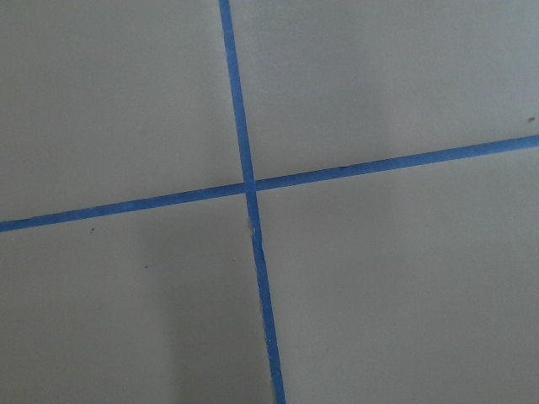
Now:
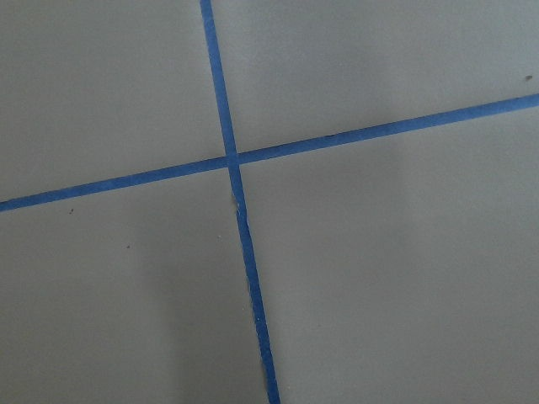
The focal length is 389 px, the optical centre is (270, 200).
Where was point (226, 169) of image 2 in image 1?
[243, 195]
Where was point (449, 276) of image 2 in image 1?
[453, 304]
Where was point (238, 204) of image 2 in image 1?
[254, 229]
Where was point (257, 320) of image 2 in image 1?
[269, 341]
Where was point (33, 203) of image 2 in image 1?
[54, 221]
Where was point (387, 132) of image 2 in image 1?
[398, 165]
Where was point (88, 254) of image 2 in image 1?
[107, 272]
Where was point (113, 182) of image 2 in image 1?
[134, 203]
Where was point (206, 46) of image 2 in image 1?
[228, 78]
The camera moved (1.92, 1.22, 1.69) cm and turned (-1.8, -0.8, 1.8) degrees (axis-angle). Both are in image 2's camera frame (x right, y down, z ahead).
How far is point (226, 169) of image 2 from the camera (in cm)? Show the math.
Match in image 1: (243, 195)
Lens distortion: small
Without the rotation = (243, 195) rotated by (1.8, 0.8, -1.8) degrees = (248, 184)
Shift in x = 248 - 226 = 22 px
Pixels from centre = 248 - 270 = -22 px
Depth = (focal length * move right - pixels from centre * move ahead) / shift = (389 * 1.92 - (-22) * 1.69) / 22 = (746.88 - (-37.18)) / 22 = 784.06 / 22 = 35.6 cm
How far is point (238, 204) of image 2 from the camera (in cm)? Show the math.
Match in image 1: (254, 229)
Lens distortion: small
Without the rotation = (254, 229) rotated by (1.8, 0.8, -1.8) degrees = (260, 217)
Shift in x = 260 - 238 = 22 px
Pixels from centre = 260 - 270 = -10 px
Depth = (focal length * move right - pixels from centre * move ahead) / shift = (389 * 1.92 - (-10) * 1.69) / 22 = (746.88 - (-16.9)) / 22 = 763.78 / 22 = 34.7 cm
